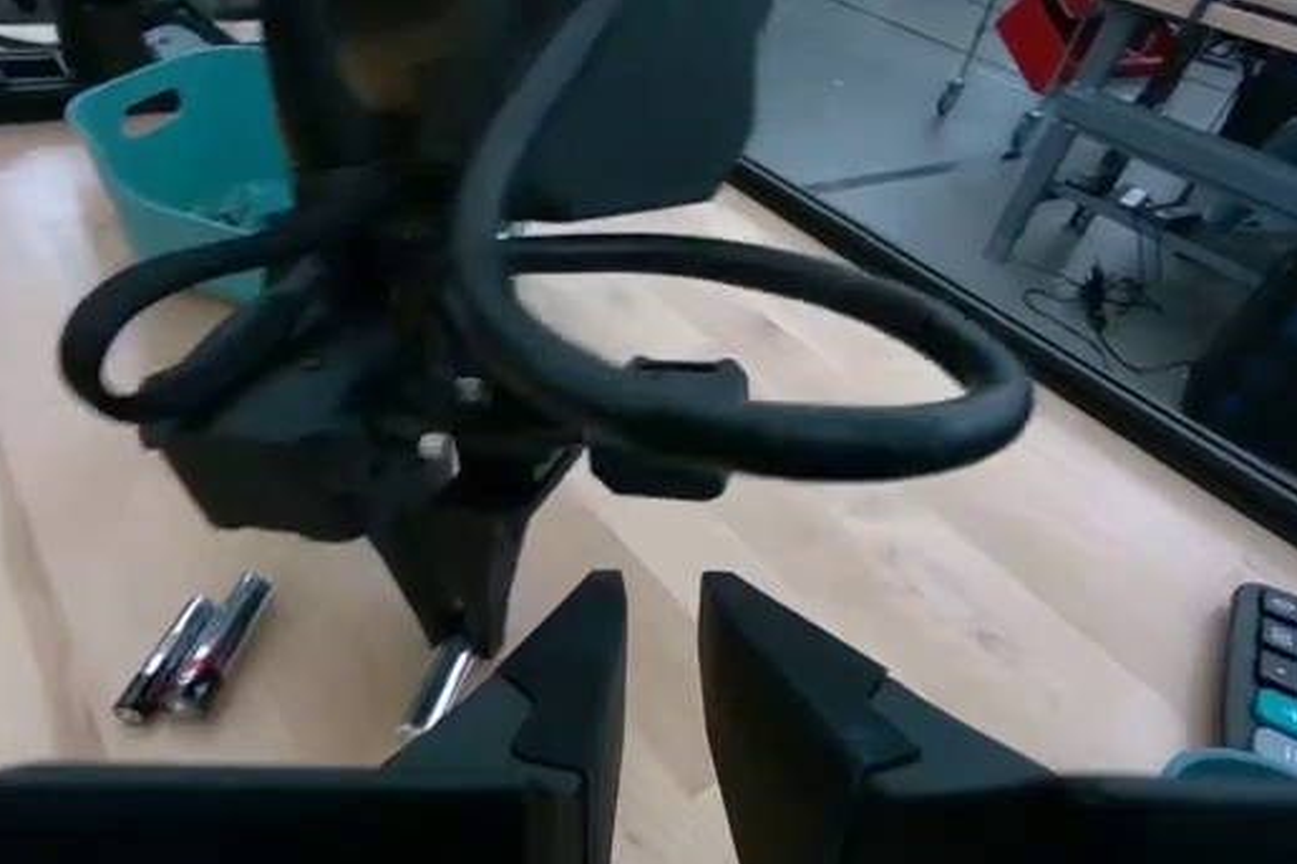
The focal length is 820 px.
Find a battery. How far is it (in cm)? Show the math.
Location: (137, 704)
Opposite edges: (124, 721), (210, 600)
Apparent size = √((210 − 124)² + (721 − 600)²) = 148 px
Actual size ≈ 4.5 cm
Distance = focal length × actual size / apparent size = 820 × 4.5 / 148 = 24.9 cm
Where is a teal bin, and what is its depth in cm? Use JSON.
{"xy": [197, 172], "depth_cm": 44.7}
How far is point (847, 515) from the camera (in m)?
0.365
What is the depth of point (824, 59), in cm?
412.4
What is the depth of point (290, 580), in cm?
29.0
